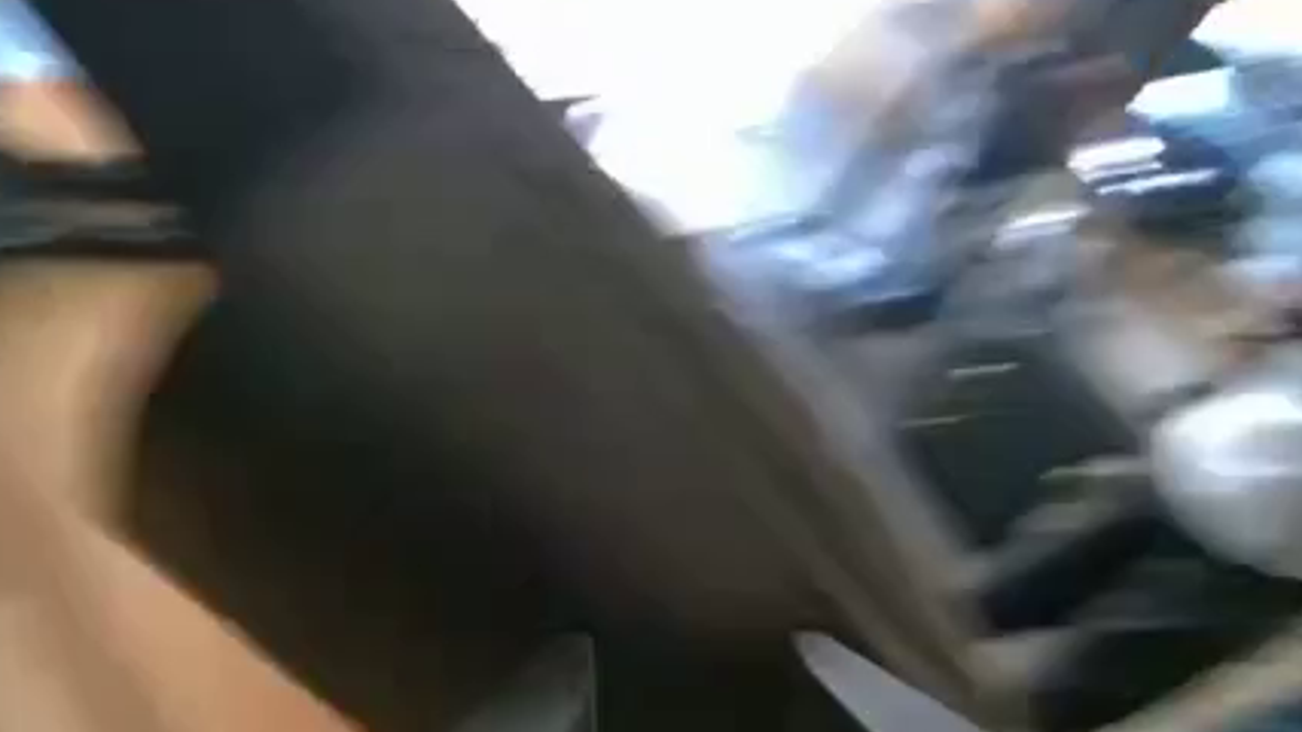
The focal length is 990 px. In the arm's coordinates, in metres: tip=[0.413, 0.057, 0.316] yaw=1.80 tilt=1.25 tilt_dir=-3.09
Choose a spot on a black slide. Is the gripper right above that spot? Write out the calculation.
Black slide: at (525, 477)
Spot straight below the gripper: below the picture
Offset right in the picture ≈ -0.021 m
Offset up in the picture ≈ 0.022 m
Picture right, in the arm's axes = (cos(yaw), sin(yaw)) = (cos(1.80), sin(1.80)) = (-0.227, 0.974)
Picture up, in the arm's axes = (-sin(yaw), cos(yaw)) = (-0.974, -0.227)
Move = offset right × picture right + offset up × picture up = -0.021 × (-0.227, 0.974) + 0.022 × (-0.974, -0.227) = (-0.017, -0.025) m
Target = tip + move = (0.413, 0.057) + (-0.017, -0.025) = (0.396, 0.032) m
Distance to move = √((-0.017)² + (-0.025)²) = 0.030 m
Lined up (within 0.02 m)? 0.030 ≥ 0.02, so no
